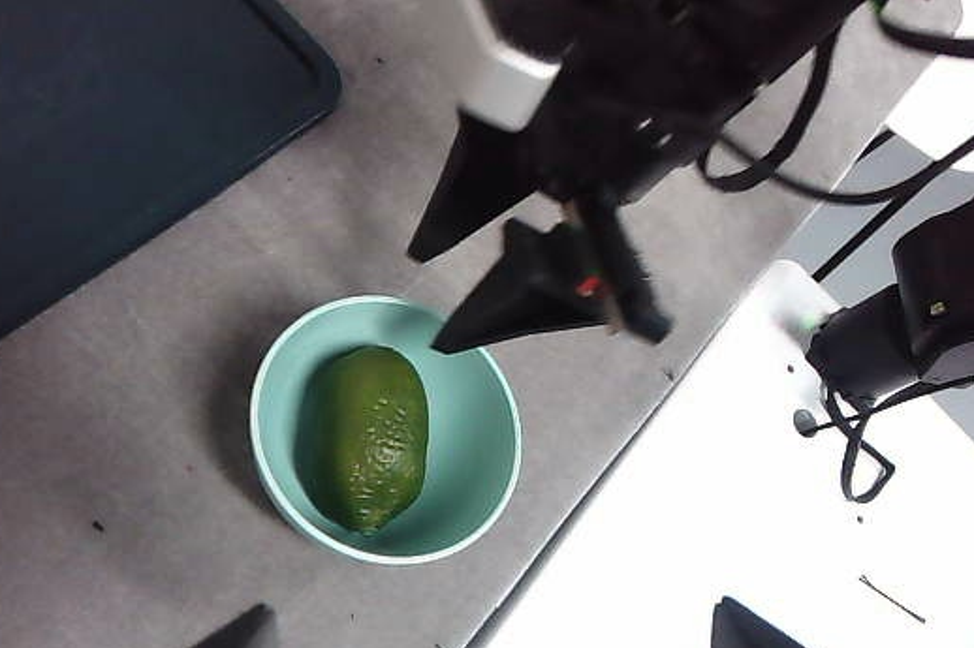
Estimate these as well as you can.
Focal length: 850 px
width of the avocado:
2.3 inches.
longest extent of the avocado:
3.3 inches.
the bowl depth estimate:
16.1 inches.
